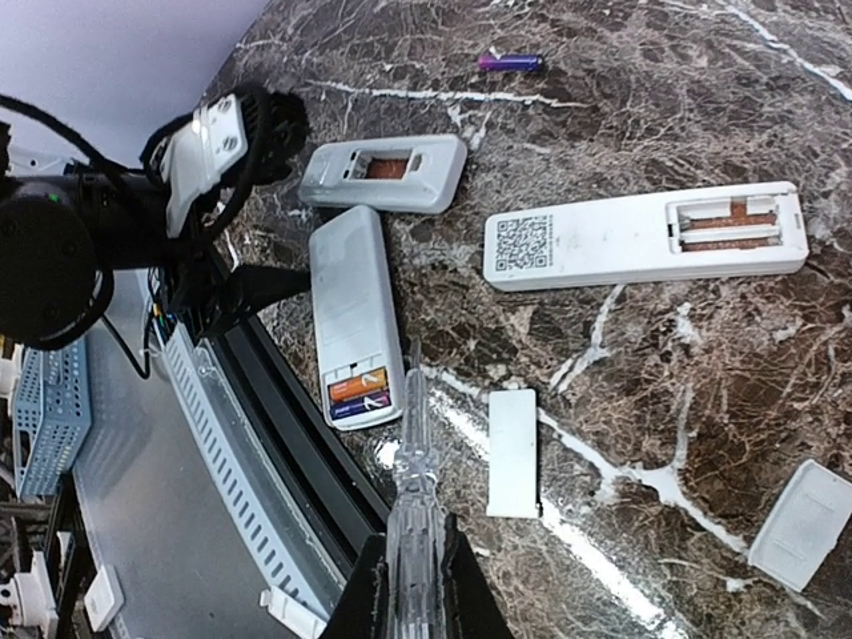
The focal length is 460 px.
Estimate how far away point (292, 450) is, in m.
0.291
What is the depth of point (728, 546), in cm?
14.2
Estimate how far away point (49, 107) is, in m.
0.454
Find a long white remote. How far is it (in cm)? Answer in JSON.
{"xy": [360, 353], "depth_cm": 25.4}
